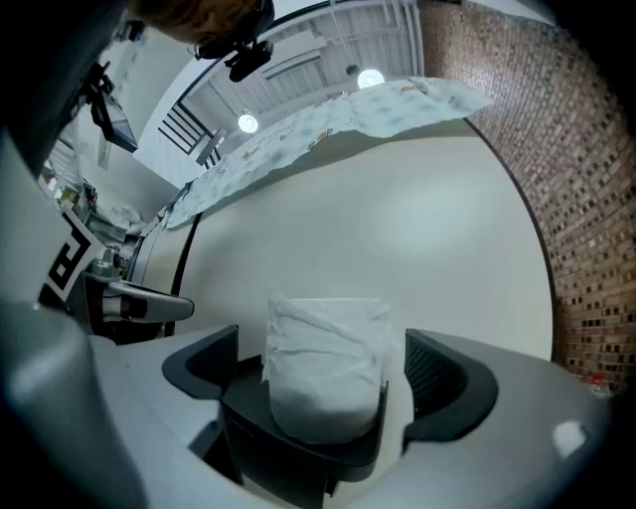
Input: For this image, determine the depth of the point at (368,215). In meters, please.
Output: 0.17 meters
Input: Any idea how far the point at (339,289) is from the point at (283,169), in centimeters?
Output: 26 centimeters
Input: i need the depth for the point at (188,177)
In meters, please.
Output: 1.46 meters
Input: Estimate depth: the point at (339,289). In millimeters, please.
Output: 163 millimeters
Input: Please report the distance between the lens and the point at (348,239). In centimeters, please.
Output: 18 centimeters
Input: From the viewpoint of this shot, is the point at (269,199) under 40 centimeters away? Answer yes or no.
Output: yes
